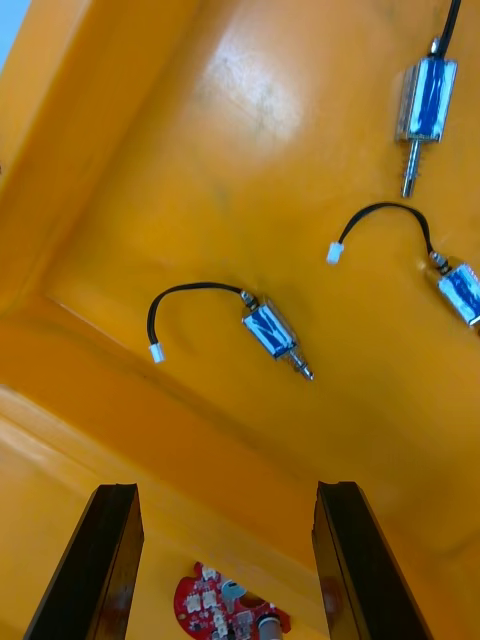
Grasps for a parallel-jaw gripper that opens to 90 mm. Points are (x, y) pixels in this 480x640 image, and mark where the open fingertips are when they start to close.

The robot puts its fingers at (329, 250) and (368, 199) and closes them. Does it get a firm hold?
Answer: No

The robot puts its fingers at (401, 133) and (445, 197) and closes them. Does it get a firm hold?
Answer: No

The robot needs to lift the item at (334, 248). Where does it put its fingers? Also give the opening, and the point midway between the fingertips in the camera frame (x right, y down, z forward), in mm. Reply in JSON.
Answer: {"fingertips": [[329, 202], [368, 247]], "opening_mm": 29, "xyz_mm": [56, -40, 184]}

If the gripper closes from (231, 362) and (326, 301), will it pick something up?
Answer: Yes

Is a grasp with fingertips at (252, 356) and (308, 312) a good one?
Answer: Yes

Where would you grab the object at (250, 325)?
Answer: [[248, 354], [309, 313]]

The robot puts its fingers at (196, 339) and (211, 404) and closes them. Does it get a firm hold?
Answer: No

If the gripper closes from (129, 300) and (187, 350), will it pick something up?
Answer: Yes

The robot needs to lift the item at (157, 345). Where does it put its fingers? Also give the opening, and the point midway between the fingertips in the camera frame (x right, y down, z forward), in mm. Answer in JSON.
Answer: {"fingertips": [[139, 255], [210, 358]], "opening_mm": 64, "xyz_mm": [-28, -1, 200]}

